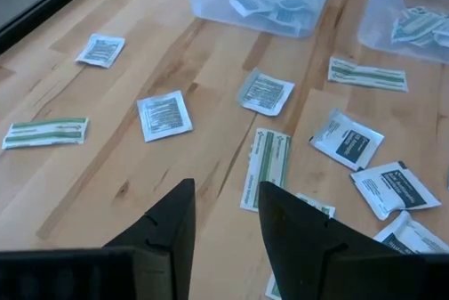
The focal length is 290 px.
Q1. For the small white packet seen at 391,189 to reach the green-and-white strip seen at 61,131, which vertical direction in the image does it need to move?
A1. up

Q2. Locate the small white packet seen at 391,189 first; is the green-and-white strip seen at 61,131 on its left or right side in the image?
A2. left

